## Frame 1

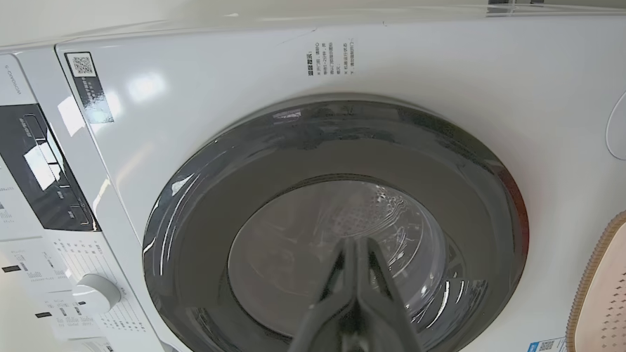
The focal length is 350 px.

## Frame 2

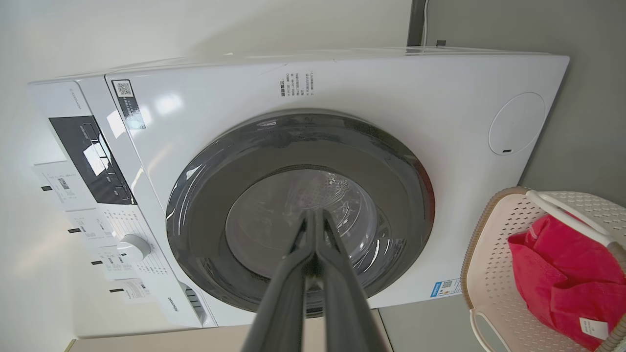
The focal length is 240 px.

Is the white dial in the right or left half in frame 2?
Left.
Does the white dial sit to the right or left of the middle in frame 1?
Left.
